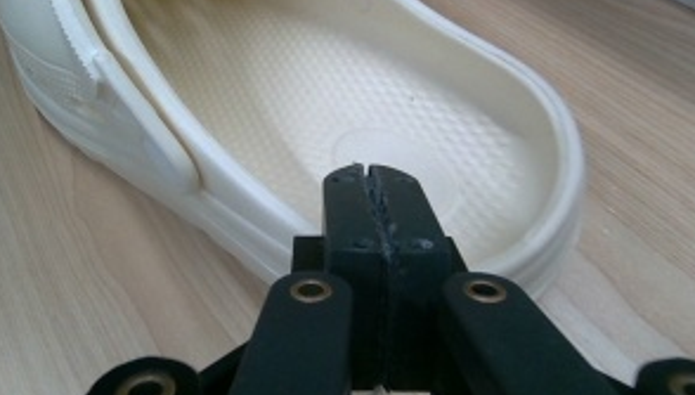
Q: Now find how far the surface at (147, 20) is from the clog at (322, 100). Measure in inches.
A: 3.6 inches
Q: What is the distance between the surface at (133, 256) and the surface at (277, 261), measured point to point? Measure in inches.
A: 3.0 inches
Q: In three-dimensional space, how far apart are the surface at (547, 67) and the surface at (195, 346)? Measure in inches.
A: 6.4 inches
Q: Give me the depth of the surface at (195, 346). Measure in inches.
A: 6.5 inches
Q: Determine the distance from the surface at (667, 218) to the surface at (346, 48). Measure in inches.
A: 4.7 inches
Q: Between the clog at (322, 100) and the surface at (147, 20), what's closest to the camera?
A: the clog at (322, 100)
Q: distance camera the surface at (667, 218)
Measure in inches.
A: 6.5 inches
